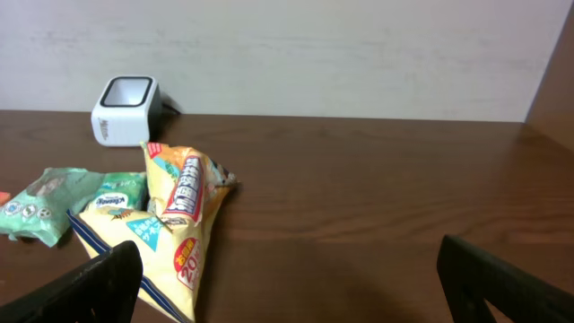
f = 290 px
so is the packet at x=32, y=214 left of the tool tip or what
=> yes
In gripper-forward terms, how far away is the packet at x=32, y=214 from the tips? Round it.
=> ~17 centimeters
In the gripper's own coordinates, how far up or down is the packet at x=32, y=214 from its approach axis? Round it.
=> down: 10 centimeters
